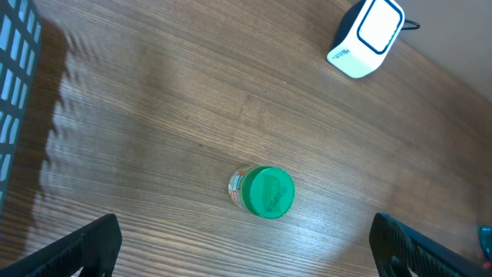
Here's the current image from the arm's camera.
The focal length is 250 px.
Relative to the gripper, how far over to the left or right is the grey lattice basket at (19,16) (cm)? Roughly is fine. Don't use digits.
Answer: left by twenty centimetres
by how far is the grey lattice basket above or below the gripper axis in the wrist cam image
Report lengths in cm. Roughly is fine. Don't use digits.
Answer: up by seven centimetres
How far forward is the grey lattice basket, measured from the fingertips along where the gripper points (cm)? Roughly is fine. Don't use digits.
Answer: eighteen centimetres
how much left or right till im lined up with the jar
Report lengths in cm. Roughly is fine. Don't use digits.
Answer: right by two centimetres
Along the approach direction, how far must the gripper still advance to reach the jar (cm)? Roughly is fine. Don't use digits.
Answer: eighteen centimetres
